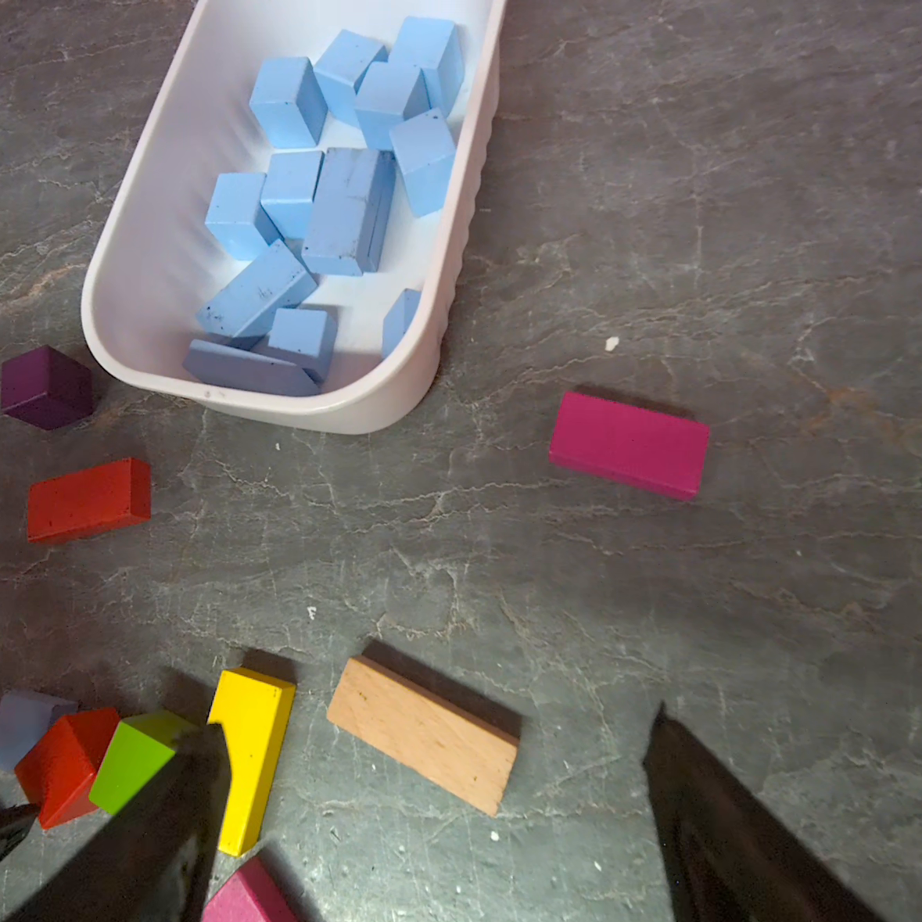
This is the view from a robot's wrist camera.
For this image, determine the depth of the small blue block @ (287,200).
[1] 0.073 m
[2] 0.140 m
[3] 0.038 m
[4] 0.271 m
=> 4
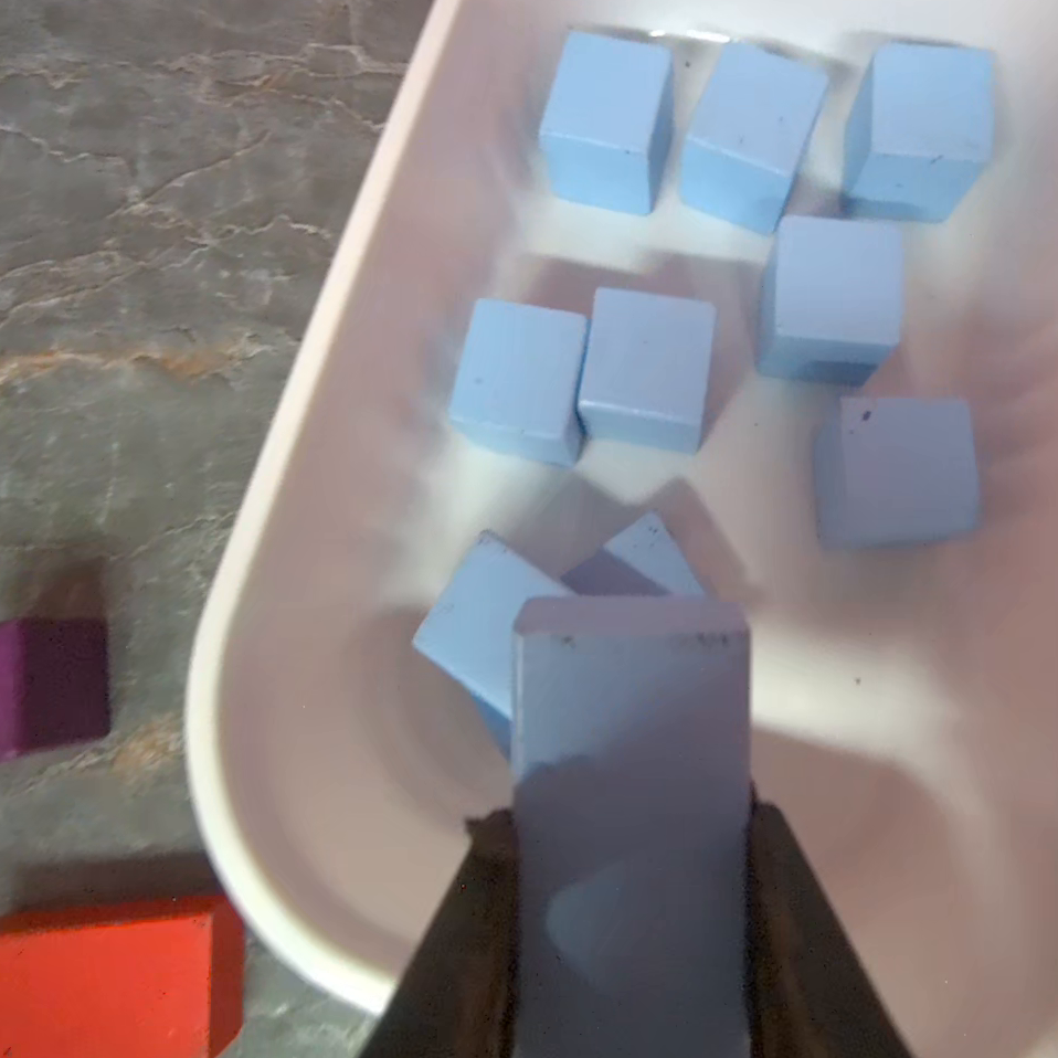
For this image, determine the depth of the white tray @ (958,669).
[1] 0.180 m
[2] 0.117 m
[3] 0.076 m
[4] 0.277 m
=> 1
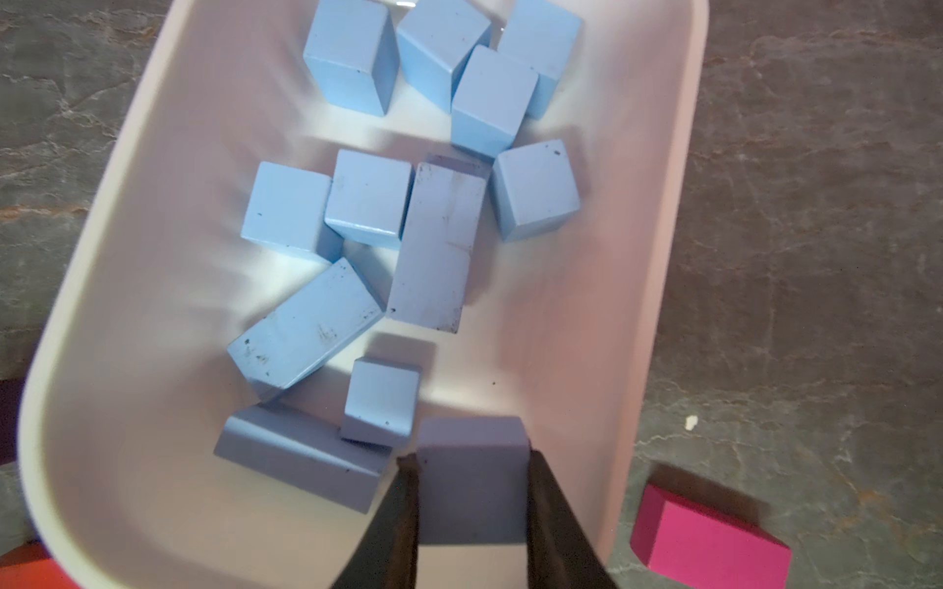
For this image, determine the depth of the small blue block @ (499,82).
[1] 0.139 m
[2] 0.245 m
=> 1
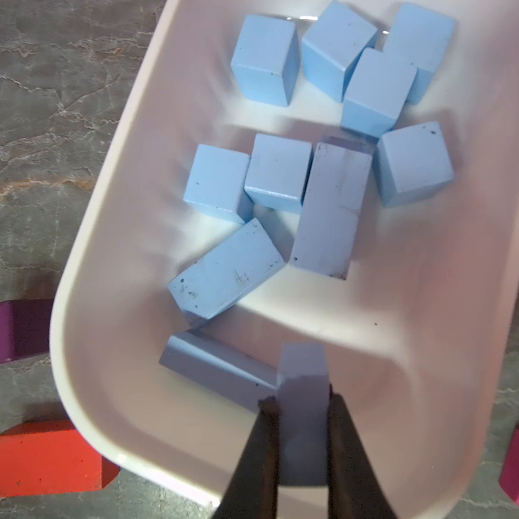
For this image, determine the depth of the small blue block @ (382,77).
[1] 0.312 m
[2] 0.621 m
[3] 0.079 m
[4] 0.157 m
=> 4
